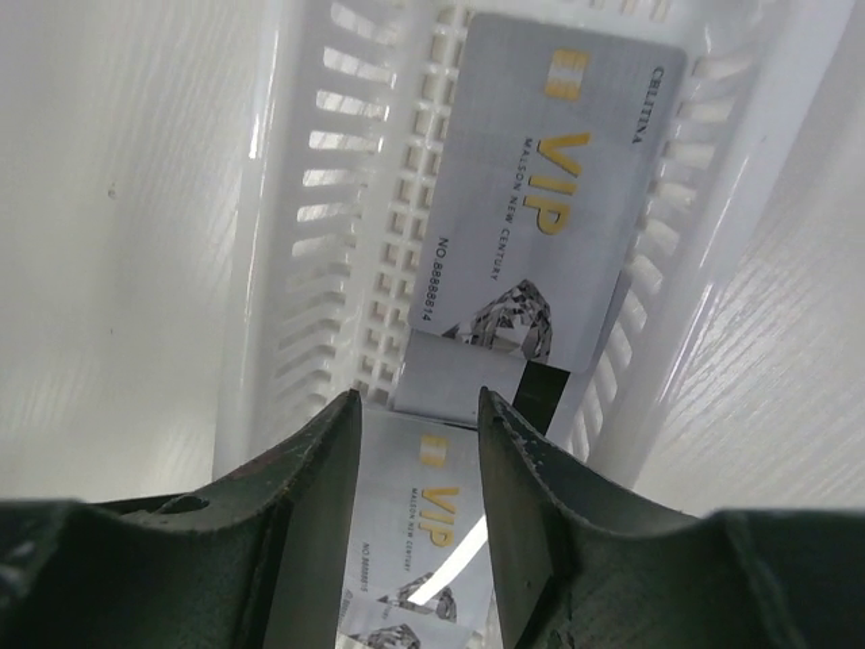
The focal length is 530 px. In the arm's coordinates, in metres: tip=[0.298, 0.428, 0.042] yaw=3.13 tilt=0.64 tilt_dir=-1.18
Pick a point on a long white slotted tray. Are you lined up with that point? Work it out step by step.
Long white slotted tray: pixel (356, 88)
Going straight down, the gripper lands at: (438, 375)
Error right in the image ≈ -0.026 m
Error up in the image ≈ 0.085 m
Image right, in the arm's axes = (cos(yaw), sin(yaw)) = (cos(3.13), sin(3.13)) = (-1.000, 0.012)
Image up, in the arm's axes = (-sin(yaw), cos(yaw)) = (-0.012, -1.000)
Move = error right × image right + error up × image up = -0.026 × (-1.000, 0.012) + 0.085 × (-0.012, -1.000) = (0.025, -0.085) m
Goal = tip + move = (0.298, 0.428) + (0.025, -0.085) = (0.323, 0.343) m
Distance to move = √(0.025² + (-0.085)²) = 0.089 m
Lined up (within 0.02 m)? 0.089 ≥ 0.02, so no
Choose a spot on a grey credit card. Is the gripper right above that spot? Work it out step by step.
Grey credit card: pixel (560, 118)
Going straight down, the gripper lands at: (438, 375)
Error right in the image ≈ 0.032 m
Error up in the image ≈ 0.075 m
Image right, in the arm's axes = (cos(yaw), sin(yaw)) = (cos(3.13), sin(3.13)) = (-1.000, 0.012)
Image up, in the arm's axes = (-sin(yaw), cos(yaw)) = (-0.012, -1.000)
Move = error right × image right + error up × image up = 0.032 × (-1.000, 0.012) + 0.075 × (-0.012, -1.000) = (-0.033, -0.075) m
Goal = tip + move = (0.298, 0.428) + (-0.033, -0.075) = (0.265, 0.353) m
Distance to move = √((-0.033)² + (-0.075)²) = 0.082 m
Lined up (within 0.02 m)? 0.082 ≥ 0.02, so no
